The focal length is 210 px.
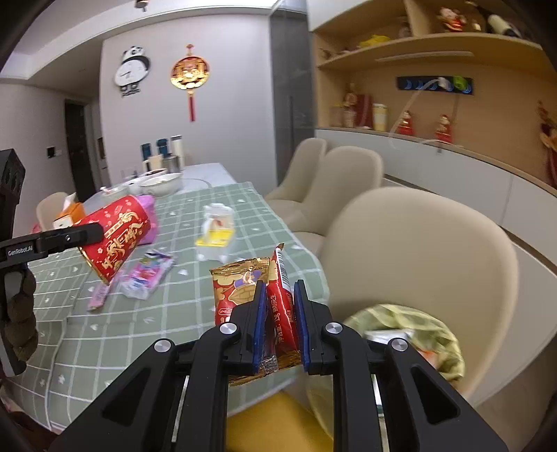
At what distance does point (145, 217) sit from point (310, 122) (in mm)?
1539

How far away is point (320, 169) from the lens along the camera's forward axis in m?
1.024

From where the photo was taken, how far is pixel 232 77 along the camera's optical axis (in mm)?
1698

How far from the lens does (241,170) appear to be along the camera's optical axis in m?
2.200

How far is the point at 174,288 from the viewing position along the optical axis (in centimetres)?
29.2

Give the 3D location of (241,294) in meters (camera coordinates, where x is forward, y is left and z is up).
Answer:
(0.136, 0.025, -0.040)

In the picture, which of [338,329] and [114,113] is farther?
[114,113]

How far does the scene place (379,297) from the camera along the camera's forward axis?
0.336 meters

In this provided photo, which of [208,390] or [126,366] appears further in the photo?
[126,366]

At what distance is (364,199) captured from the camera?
35.4 cm

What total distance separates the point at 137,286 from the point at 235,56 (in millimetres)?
2295

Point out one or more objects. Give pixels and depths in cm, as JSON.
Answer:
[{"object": "crinkled foil wrapper", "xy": [279, 306], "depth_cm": 10.8}]

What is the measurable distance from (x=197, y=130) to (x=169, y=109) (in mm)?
385

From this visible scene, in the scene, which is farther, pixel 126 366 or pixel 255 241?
pixel 255 241

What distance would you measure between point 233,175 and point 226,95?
873mm

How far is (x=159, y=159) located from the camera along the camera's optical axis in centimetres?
104.7

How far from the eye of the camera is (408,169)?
75.8cm

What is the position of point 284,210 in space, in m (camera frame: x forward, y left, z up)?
(1.242, -0.028, 0.135)
